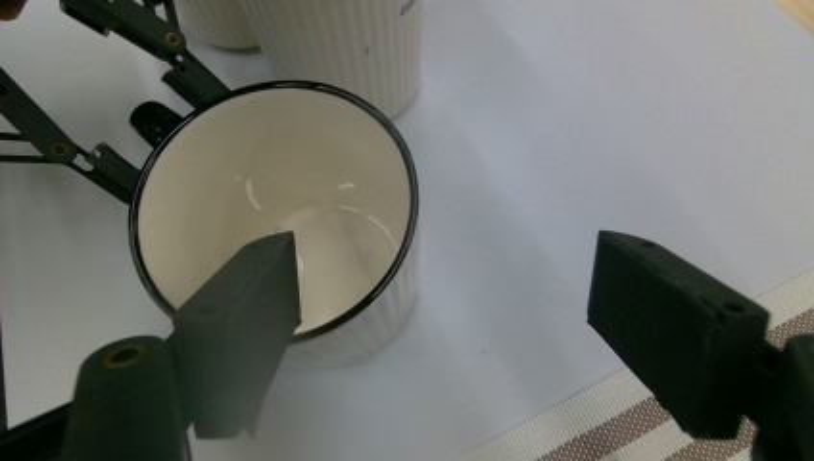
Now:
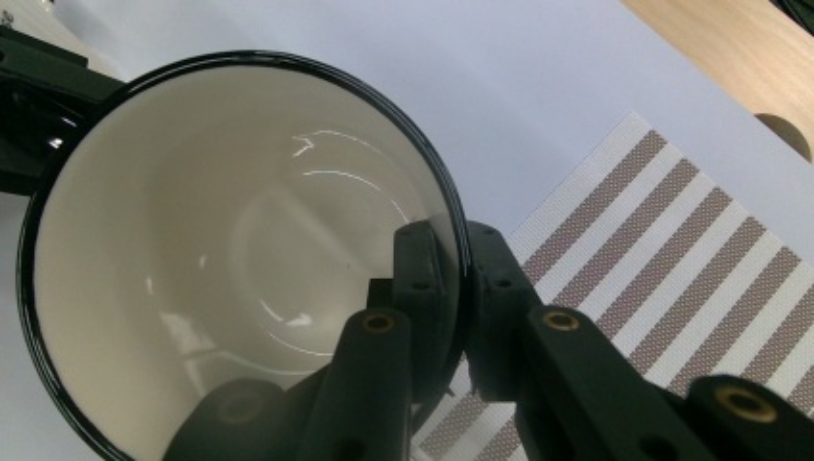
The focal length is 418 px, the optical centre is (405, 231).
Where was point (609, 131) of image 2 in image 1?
out of view
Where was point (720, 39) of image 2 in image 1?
out of view
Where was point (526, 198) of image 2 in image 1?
[781, 267]
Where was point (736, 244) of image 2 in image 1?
out of view
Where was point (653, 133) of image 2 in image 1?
out of view
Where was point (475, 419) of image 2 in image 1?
out of view
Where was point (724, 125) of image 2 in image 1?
out of view
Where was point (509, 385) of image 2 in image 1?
on the gripper
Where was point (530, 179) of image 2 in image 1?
[787, 250]
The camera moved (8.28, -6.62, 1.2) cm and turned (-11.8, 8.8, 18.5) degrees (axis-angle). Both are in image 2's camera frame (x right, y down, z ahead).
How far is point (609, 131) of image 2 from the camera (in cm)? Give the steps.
In image 1: out of view, so can't triangulate
Estimated depth ≈ 22.7 cm
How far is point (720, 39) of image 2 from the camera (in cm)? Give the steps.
In image 1: out of view, so can't triangulate
Estimated depth ≈ 26.1 cm
